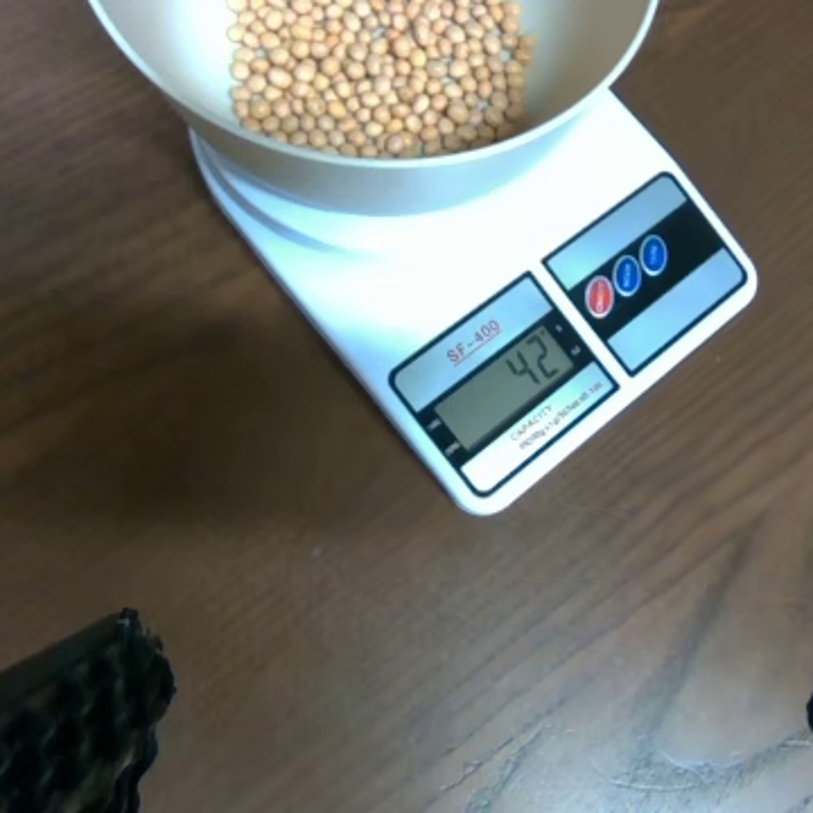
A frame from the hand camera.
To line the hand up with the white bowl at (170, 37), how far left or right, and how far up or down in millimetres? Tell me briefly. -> About 109 mm to the left and 76 mm up.
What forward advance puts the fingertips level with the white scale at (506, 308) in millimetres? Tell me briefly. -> Approximately 190 mm.
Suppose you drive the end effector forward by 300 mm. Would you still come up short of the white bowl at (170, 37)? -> No.
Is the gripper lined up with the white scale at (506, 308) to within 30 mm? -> Yes.
